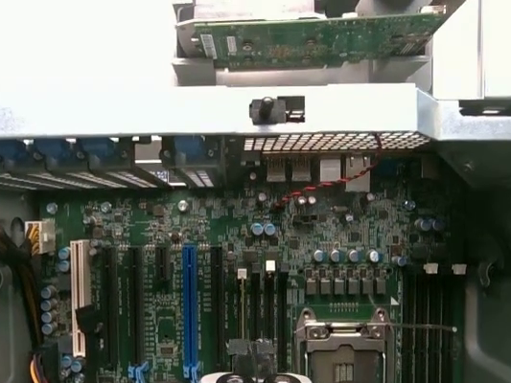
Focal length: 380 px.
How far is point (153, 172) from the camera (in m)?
0.210
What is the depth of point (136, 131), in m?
0.134
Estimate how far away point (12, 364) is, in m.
0.263
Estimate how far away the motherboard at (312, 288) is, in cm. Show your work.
Real size ≈ 31.6 cm
Edge pixels: (42, 290), (462, 287)
Apparent size = sqrt((462 - 42)^2 + (290 - 287)^2) = 420 px
Depth = focal length * real size / apparent size = 380 * 31.6 / 420 = 28.6 cm
